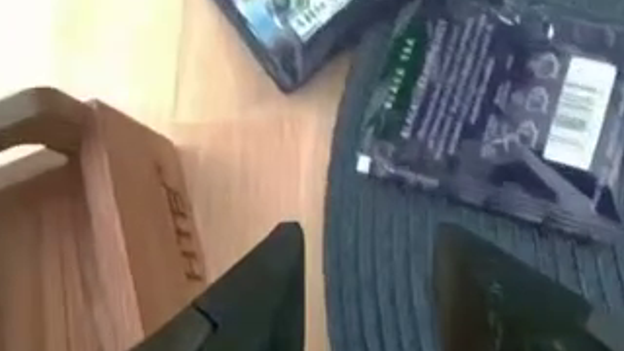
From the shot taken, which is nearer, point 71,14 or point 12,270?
point 12,270

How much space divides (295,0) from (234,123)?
4.6cm

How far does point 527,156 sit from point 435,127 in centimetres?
2.8

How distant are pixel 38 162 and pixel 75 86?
0.057m

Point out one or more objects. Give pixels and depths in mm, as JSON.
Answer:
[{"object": "narrow brown smooth wooden tray", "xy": [10, 246], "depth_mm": 212}]

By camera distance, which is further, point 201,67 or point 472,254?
point 201,67

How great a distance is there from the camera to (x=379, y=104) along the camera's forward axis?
0.656 feet

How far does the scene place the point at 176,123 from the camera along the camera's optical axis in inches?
8.69

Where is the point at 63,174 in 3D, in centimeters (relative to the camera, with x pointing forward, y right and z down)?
(19.1, -7.6, 0.0)

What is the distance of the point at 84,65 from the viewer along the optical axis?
0.779ft

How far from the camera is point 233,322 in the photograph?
7.0 centimetres

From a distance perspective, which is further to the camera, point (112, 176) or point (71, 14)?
point (71, 14)

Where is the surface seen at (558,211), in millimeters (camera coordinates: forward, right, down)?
(178, 69, 10)

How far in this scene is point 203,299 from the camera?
75mm

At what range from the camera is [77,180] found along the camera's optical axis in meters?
0.196

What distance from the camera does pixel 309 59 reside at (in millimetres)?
207

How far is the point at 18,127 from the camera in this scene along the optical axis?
6.44 inches

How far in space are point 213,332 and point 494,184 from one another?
5.25 inches
